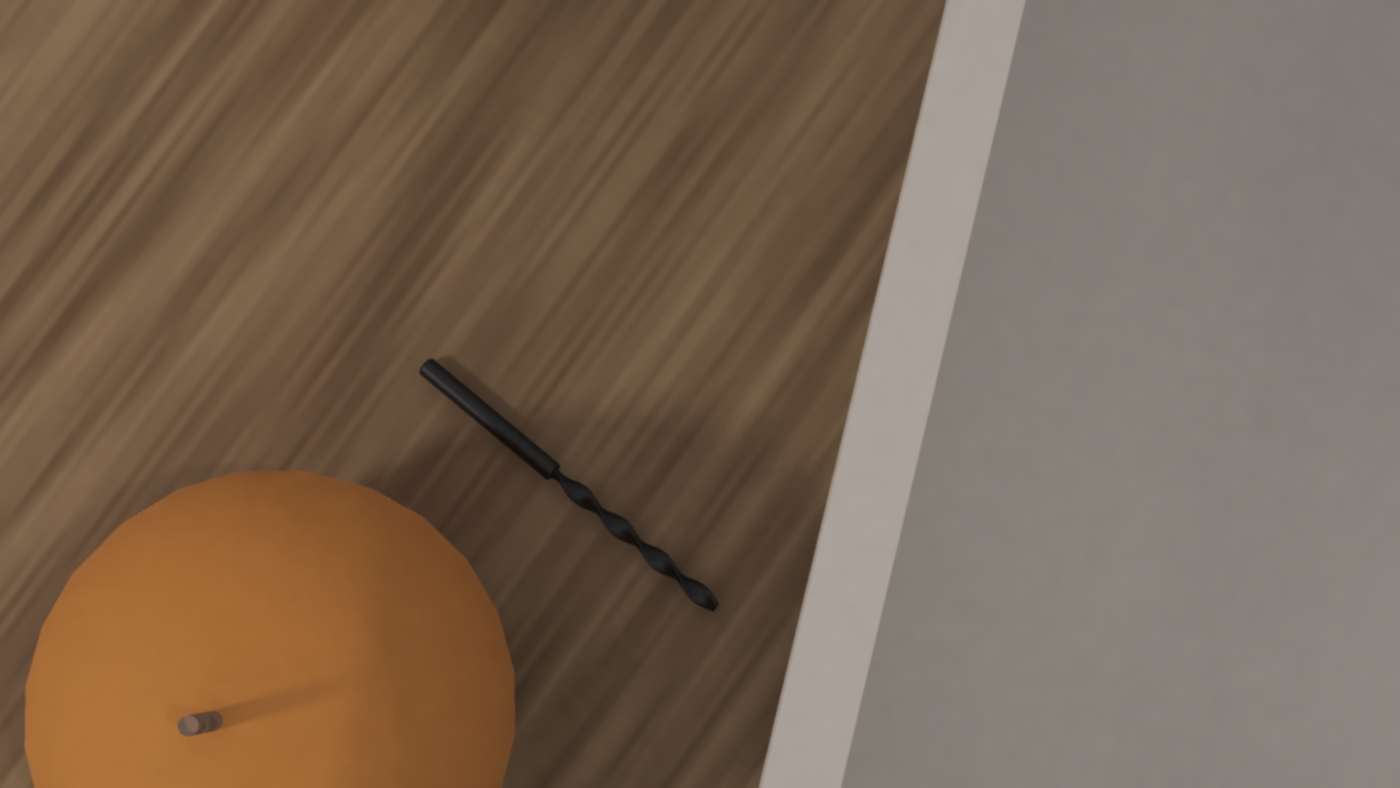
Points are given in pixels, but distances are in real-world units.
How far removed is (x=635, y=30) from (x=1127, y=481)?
0.103 metres

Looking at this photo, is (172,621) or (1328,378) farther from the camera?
(1328,378)

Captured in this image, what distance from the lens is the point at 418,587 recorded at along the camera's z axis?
26.4 centimetres

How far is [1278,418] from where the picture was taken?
0.999ft

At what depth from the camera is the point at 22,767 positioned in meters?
0.311

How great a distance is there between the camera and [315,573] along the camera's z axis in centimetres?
25.7

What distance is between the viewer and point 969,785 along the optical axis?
0.301m

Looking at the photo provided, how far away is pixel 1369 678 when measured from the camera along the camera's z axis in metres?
0.300

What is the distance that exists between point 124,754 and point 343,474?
0.072 metres

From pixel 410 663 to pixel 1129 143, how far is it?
135mm

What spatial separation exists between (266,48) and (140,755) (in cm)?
12.1

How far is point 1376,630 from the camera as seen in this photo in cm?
30.1

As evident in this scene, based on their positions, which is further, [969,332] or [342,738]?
[969,332]

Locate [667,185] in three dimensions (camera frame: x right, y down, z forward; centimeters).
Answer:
(-0.5, -3.2, 31.6)

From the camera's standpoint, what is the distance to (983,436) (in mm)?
306

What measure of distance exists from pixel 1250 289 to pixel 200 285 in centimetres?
16.1

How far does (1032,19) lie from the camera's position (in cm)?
31.3

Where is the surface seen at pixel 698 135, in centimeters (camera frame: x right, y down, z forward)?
(0.0, -4.0, 31.6)

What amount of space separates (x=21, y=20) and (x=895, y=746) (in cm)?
17.8

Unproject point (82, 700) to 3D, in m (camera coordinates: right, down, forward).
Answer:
(-0.077, 0.038, 0.255)

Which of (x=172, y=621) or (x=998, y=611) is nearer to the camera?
(x=172, y=621)
